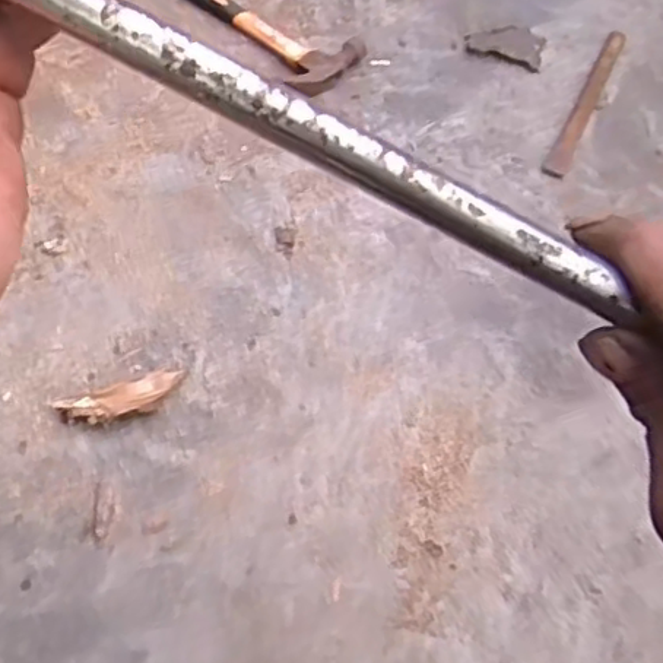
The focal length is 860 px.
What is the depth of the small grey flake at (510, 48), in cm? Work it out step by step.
Endpoints: (465, 37), (542, 60)
Actual size ~ 9.8 cm
Size in pixels = sqrt((542 - 465)**2 + (60 - 37)**2) = 80 px
Distance from the camera = focal length * actual size / size in pixels = 860 * 9.8 / 80 = 105.3 cm
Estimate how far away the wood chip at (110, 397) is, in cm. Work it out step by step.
Endpoints: (56, 412), (185, 372)
Actual size ~ 12.7 cm
Size in pixels = sqrt((185 - 56)**2 + (412 - 372)**2) = 135 px
Distance from the camera = focal length * actual size / size in pixels = 860 * 12.7 / 135 = 80.9 cm
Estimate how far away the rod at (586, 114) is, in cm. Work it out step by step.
Endpoints: (621, 32), (550, 178)
Actual size ~ 19.0 cm
Size in pixels = sqrt((621 - 550)**2 + (178 - 32)**2) = 162 px
Distance from the camera = focal length * actual size / size in pixels = 860 * 19.0 / 162 = 100.9 cm
